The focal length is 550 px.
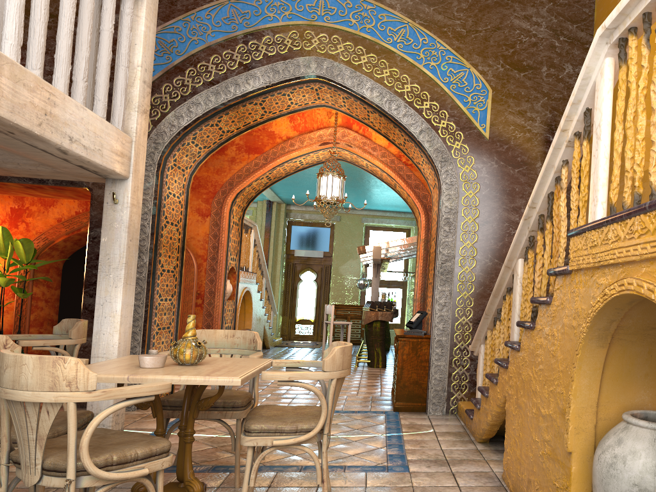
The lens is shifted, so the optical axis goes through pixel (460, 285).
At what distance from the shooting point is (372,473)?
4.71m

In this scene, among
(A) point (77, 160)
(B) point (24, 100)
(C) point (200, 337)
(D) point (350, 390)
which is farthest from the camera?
(D) point (350, 390)

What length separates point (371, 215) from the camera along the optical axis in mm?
18144

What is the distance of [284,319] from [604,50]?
16.2 metres

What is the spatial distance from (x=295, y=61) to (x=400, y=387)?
4526mm

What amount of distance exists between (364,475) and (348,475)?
129 mm

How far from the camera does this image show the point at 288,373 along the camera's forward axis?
3.50 m

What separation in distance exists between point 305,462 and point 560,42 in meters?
6.37

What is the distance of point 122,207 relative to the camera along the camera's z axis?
15.9 feet

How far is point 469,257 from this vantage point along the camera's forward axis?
7454mm

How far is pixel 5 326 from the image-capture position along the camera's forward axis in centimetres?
948

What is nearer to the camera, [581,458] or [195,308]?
[581,458]

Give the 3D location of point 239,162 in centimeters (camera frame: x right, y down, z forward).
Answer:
(-411, -227, 1011)

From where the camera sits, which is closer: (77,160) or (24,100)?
(24,100)

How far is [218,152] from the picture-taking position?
10.1m

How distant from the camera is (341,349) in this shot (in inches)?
146

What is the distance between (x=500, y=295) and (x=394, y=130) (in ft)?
11.6

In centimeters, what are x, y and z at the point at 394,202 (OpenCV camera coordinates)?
(-200, -250, 1654)

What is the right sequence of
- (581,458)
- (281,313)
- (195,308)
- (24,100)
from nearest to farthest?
(581,458) → (24,100) → (195,308) → (281,313)

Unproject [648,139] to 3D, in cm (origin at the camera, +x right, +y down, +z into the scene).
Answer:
(221, -173, 647)

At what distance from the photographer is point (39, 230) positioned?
9594mm

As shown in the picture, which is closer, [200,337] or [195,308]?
[200,337]

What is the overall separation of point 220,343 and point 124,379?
66.8 inches
